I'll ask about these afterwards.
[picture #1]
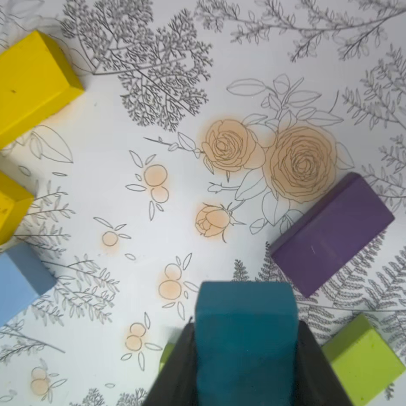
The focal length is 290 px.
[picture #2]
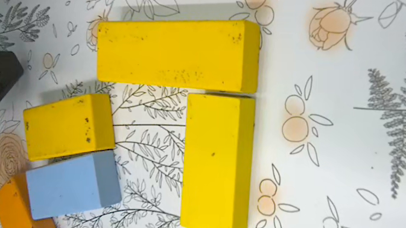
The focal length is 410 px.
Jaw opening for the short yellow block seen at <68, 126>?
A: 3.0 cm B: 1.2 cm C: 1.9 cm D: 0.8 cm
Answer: A
